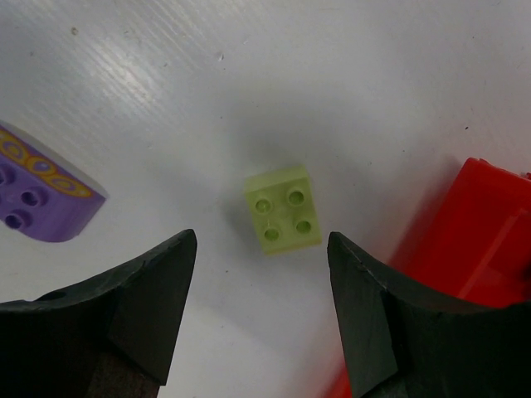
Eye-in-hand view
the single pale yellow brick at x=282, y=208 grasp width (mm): 30
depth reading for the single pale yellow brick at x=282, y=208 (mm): 160
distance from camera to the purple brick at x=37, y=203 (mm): 152
